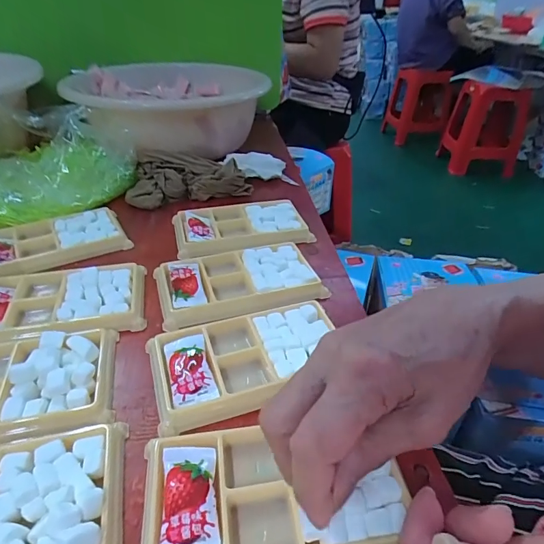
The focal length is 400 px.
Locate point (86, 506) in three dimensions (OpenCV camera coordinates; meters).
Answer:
(-0.088, 0.111, 0.191)

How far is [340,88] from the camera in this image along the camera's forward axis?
1176 millimetres

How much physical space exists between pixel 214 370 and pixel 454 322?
0.149m

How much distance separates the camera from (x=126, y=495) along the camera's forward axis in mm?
210

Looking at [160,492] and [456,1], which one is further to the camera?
[456,1]

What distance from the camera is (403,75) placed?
244.9 centimetres

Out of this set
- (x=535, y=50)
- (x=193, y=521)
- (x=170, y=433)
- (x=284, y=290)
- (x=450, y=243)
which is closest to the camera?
(x=193, y=521)

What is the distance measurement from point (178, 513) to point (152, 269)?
0.225m

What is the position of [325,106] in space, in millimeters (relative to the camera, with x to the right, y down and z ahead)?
(156, -482, 1176)

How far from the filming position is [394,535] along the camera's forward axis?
0.617 ft

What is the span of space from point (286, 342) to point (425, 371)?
5.01 inches

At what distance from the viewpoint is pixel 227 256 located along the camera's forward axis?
377mm

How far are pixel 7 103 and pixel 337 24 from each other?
0.867 meters

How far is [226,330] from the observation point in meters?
0.304

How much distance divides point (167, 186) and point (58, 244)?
0.448 ft

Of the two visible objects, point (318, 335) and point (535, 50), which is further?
point (535, 50)

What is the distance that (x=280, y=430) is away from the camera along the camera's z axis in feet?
0.587

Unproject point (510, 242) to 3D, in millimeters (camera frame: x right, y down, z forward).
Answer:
(1112, -138, 1882)

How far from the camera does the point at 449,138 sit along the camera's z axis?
2.307 m

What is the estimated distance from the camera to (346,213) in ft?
4.566

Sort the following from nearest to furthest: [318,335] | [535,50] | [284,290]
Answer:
[318,335]
[284,290]
[535,50]

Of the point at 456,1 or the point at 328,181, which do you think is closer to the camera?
the point at 328,181

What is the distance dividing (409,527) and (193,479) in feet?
0.343
